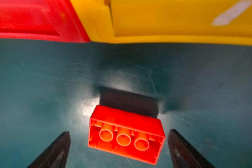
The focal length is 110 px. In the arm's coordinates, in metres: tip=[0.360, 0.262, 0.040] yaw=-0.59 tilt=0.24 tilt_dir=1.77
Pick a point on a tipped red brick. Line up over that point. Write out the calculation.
Tipped red brick: at (127, 136)
Spot straight below the gripper: (114, 134)
Gap right in the image ≈ 0.010 m
Gap up in the image ≈ -0.006 m
Image right, in the arm's axes = (cos(yaw), sin(yaw)) = (cos(-0.59), sin(-0.59)) = (0.831, -0.556)
Image up, in the arm's axes = (-sin(yaw), cos(yaw)) = (0.556, 0.831)
Move = gap right · image right + gap up · image up = 0.010 · (0.831, -0.556) + (-0.006) · (0.556, 0.831) = (0.005, -0.011) m
Goal = tip + move = (0.360, 0.262) + (0.005, -0.011) = (0.365, 0.251) m
Length of the move = √(0.005² + (-0.011)²) = 0.012 m
Lined up before the move (within 0.02 m)? 0.012 < 0.02, so yes
